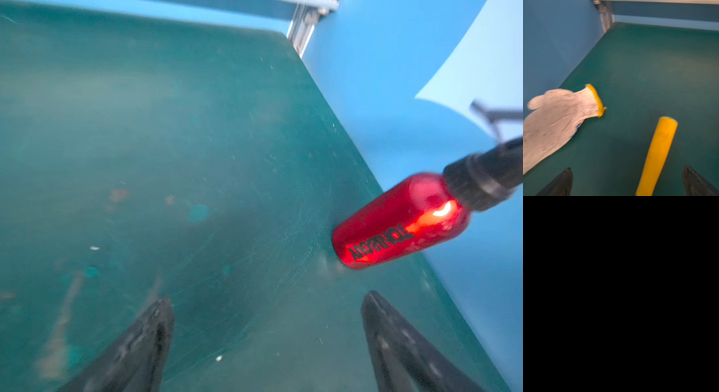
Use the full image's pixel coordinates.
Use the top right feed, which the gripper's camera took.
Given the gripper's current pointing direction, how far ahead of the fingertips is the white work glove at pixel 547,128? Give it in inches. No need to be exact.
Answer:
3 inches forward.
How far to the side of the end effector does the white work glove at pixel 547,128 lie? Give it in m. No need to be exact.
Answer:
Approximately 0.13 meters left.
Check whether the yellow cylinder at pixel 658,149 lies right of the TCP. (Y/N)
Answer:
Y
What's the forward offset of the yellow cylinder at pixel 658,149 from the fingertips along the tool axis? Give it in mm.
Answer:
37 millimeters ahead.
